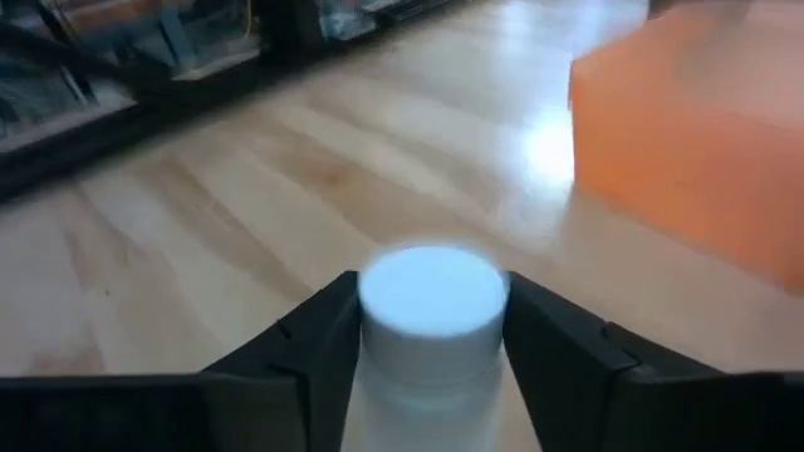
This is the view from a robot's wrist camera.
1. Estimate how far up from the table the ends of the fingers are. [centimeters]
4.9
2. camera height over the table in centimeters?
13.8
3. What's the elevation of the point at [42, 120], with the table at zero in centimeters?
1.8
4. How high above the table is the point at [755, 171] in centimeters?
3.2
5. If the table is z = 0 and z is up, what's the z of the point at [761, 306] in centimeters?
0.0
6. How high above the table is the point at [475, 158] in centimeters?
0.0
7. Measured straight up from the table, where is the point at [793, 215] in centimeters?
1.9
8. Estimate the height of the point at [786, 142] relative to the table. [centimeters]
4.6
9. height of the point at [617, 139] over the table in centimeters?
2.3
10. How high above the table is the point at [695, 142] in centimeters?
3.5
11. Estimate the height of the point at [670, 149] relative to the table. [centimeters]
2.8
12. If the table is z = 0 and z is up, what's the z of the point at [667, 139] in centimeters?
3.2
